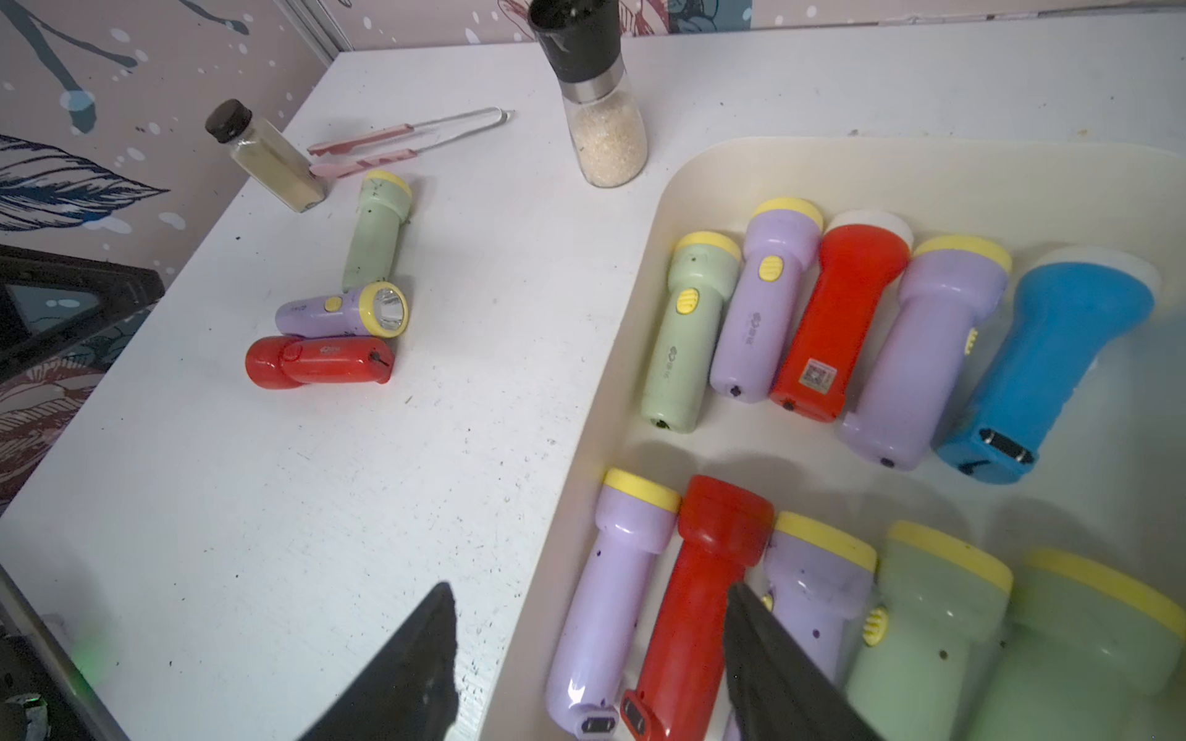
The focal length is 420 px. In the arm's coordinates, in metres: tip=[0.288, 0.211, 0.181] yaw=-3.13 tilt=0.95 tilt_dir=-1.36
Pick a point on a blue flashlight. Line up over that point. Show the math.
Blue flashlight: at (1052, 359)
Where the gripper would land: (663, 594)
Error right in the image ≈ 0.194 m
Error up in the image ≈ 0.095 m
Image right, in the arm's axes = (cos(yaw), sin(yaw)) = (cos(-3.13), sin(-3.13)) = (-1.000, -0.012)
Image up, in the arm's axes = (-sin(yaw), cos(yaw)) = (0.012, -1.000)
Move = error right × image right + error up × image up = 0.194 × (-1.000, -0.012) + 0.095 × (0.012, -1.000) = (-0.193, -0.097) m
New position = tip + move = (0.288, 0.211) + (-0.193, -0.097) = (0.095, 0.114) m
Length of the move = √((-0.193)² + (-0.097)²) = 0.216 m
Lined up before the move (within 0.02 m)? 0.216 ≥ 0.02, so no
